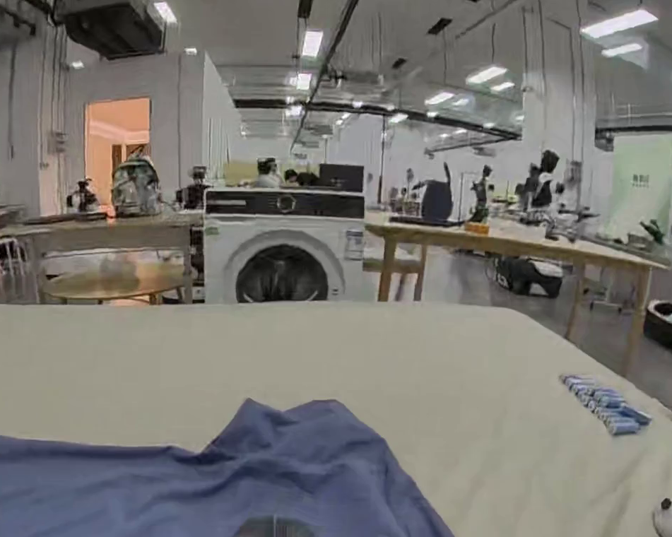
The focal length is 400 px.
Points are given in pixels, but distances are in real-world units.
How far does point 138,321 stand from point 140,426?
0.441m

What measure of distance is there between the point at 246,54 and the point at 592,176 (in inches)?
281.85

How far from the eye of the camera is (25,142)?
464.7 centimetres

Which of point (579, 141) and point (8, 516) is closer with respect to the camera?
point (8, 516)

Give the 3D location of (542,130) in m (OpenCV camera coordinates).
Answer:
(3.387, -2.348, 5.943)

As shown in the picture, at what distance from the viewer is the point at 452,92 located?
8398 mm

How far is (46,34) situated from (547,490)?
7250 mm

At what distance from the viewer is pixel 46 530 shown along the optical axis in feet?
0.782

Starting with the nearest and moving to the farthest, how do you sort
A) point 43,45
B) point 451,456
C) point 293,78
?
point 451,456
point 43,45
point 293,78

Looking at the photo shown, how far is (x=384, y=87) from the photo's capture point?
8.485 meters

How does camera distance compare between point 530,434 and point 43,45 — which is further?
point 43,45

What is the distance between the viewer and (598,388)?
2.044 ft

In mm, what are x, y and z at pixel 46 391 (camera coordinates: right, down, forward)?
(-429, 169, 469)

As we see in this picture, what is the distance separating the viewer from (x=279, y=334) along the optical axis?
78.9 centimetres

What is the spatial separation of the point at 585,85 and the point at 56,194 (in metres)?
8.776

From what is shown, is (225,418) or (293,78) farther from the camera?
(293,78)

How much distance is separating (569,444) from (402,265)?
2.084 metres

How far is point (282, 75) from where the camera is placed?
326.20 inches

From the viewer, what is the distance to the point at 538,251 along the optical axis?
1643 mm

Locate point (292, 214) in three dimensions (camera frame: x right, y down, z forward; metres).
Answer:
(-0.153, -0.196, 1.441)

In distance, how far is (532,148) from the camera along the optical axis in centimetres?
622.6

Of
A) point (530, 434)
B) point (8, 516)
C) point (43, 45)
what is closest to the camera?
point (8, 516)

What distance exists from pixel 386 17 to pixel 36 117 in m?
7.451
